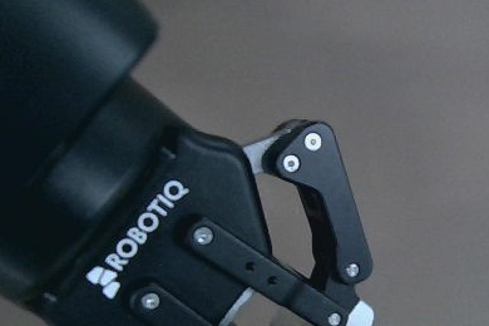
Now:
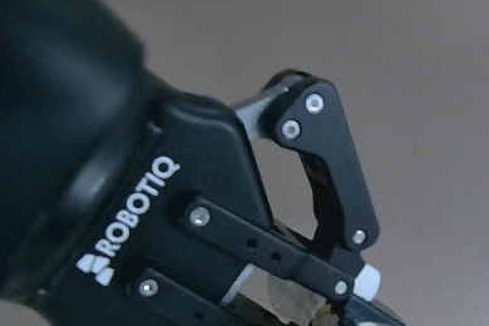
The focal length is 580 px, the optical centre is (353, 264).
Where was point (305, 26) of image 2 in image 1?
[319, 108]
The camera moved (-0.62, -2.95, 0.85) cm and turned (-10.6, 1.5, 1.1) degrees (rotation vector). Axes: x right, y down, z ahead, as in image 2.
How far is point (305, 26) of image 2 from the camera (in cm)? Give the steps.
Same point in image 1: (319, 108)
Lens distortion: small
With the camera's turn undone = (319, 108) rotated by (10.6, -1.5, -1.1) degrees = (296, -14)
Shift in y = -14 - 26 = -40 px
Pixels from centre = -14 - 264 = -278 px
Depth = (focal length · move down - pixels from centre · move ahead) / shift = (580 · (-2.95) - (-278) · 0.85) / (-40) = (-1711 - (-236.3)) / (-40) = -1474.7 / (-40) = 36.9 cm
